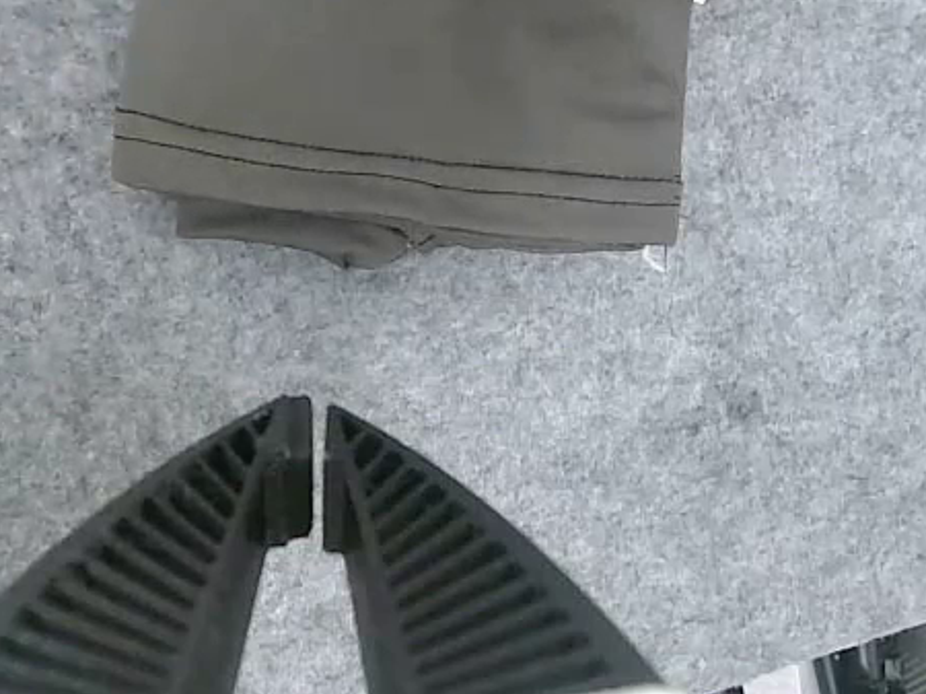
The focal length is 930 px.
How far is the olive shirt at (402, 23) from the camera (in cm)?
24.8
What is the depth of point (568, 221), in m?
0.254
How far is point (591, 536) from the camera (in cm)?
31.2
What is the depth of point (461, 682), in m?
0.084
